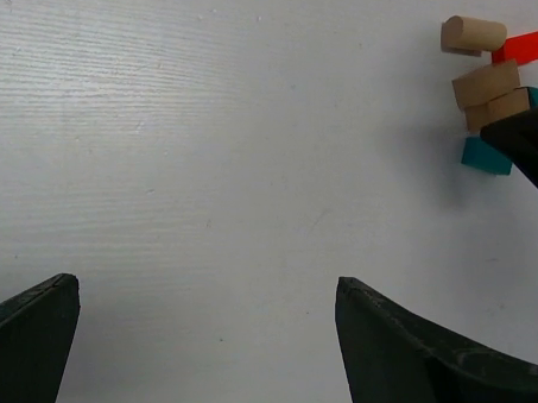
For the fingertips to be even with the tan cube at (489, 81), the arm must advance 27.0 cm.
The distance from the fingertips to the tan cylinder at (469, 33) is 36.3 cm.
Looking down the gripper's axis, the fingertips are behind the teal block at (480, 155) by 23.9 cm.
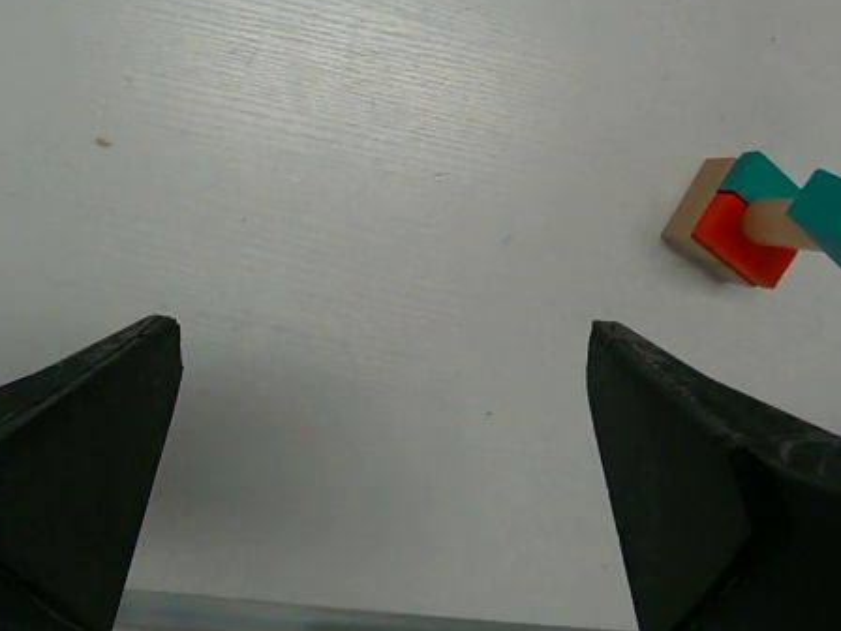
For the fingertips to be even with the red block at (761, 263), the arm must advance 15.1 cm.
